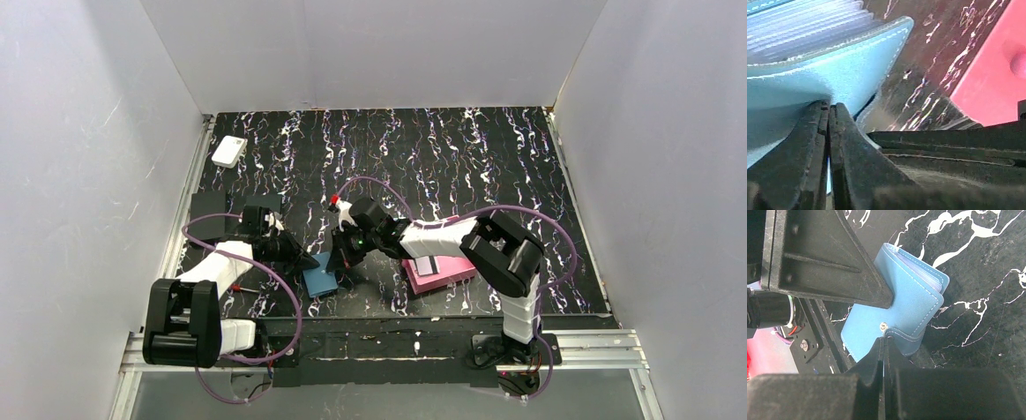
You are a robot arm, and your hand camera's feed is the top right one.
- Would you say the spot at x=1010, y=171 or the card holder located at x=767, y=77 is farther from the camera?
- the spot at x=1010, y=171
- Would you say the spot at x=908, y=26 or the spot at x=972, y=162 is farther from the camera?
- the spot at x=972, y=162
- Would you say the spot at x=804, y=18 or the spot at x=925, y=167 is farther from the camera?
- the spot at x=925, y=167
- Would you say the spot at x=749, y=1 or the spot at x=968, y=168 is farther from the camera?
- the spot at x=968, y=168
